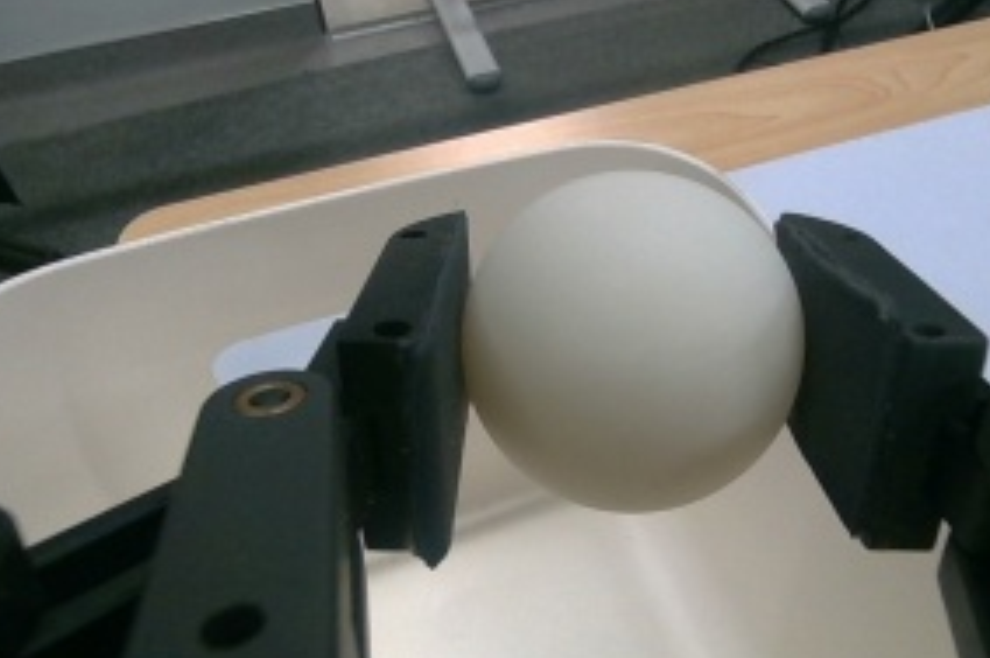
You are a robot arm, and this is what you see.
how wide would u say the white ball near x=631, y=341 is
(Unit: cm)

4.5

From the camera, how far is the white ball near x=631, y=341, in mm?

96

